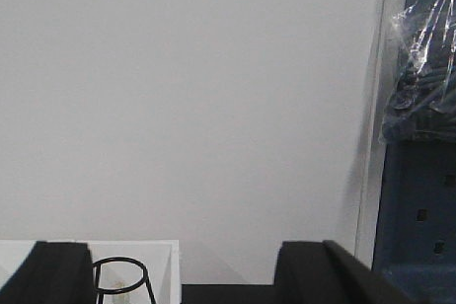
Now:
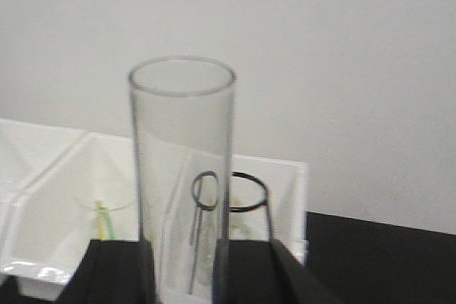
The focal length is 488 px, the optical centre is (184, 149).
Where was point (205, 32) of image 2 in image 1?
[78, 136]
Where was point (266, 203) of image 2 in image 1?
[145, 282]
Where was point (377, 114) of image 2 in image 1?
[230, 190]
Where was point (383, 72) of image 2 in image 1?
[228, 157]
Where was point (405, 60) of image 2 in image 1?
[243, 146]
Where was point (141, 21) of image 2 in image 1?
[19, 132]
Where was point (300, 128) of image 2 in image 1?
[170, 210]
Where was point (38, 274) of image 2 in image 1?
out of view
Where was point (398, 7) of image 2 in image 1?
[230, 106]
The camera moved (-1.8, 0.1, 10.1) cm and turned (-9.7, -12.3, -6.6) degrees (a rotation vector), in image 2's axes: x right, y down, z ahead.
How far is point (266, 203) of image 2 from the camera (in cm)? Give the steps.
Same point in image 1: (145, 282)
Lens distortion: small
With the camera's turn undone = (145, 282) rotated by (9.7, 12.3, 6.6) degrees = (240, 197)
Shift in x = 240 − 266 = -26 px
Pixels from centre = 240 − 184 = 56 px
Depth = (focal length × move right − pixels from centre × move ahead) ÷ shift = (488 × (-1.8) − 56 × 10.1) ÷ (-26) = (-878.4 − 565.6) ÷ (-26) = -1444 ÷ (-26) = 55.5 cm
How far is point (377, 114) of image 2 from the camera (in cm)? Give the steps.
Same point in image 1: (230, 190)
Lens distortion: small
With the camera's turn undone = (230, 190) rotated by (9.7, 12.3, 6.6) degrees = (339, 119)
Shift in x = 339 − 377 = -38 px
Pixels from centre = 339 − 184 = 155 px
Depth = (focal length × move right − pixels from centre × move ahead) ÷ shift = (488 × (-1.8) − 155 × 10.1) ÷ (-38) = (-878.4 − 1565.5) ÷ (-38) = -2443.9 ÷ (-38) = 64.3 cm
